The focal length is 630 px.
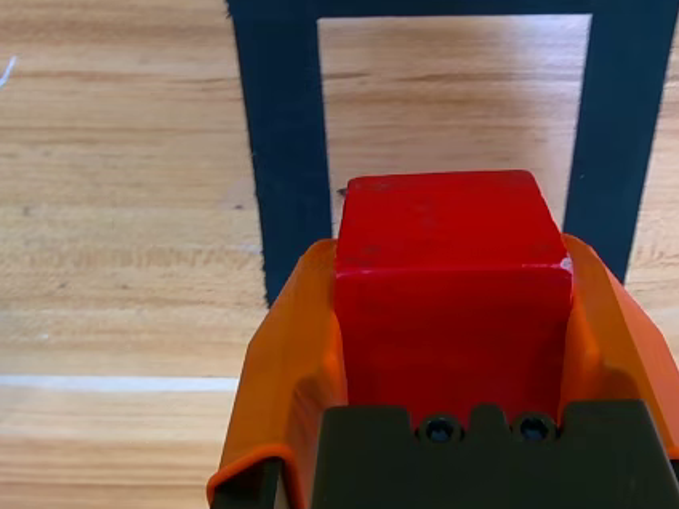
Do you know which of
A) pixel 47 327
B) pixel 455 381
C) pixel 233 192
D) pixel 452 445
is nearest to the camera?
pixel 452 445

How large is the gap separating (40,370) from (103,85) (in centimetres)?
10.1

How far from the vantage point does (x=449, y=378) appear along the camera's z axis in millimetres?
118

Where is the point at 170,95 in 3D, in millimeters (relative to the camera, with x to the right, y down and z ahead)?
(-41, -39, 157)

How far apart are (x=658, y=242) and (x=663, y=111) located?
0.123 ft

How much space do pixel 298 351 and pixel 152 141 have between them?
8.5cm

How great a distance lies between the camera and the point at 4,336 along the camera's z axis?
20.5 cm

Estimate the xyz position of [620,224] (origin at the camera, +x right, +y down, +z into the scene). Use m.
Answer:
(0.075, -0.008, 0.162)

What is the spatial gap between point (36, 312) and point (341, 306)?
0.412 ft

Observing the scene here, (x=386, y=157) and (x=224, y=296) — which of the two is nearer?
(x=386, y=157)

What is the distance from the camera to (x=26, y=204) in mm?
179

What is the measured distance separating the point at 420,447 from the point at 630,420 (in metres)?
0.03

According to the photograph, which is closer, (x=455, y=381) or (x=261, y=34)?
(x=455, y=381)

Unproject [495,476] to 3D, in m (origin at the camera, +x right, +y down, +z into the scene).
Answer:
(0.018, 0.025, 0.071)

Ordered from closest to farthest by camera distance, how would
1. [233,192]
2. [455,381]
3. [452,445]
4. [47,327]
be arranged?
[452,445] → [455,381] → [233,192] → [47,327]

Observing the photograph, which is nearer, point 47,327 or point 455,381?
point 455,381

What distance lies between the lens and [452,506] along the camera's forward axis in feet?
0.23

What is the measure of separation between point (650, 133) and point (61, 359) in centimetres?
18.5

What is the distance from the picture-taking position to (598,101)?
14.5 cm

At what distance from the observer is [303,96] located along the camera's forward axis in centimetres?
15.4

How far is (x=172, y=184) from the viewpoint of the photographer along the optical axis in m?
0.17

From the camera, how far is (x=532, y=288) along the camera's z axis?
10.6 centimetres

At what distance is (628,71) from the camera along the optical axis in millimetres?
141
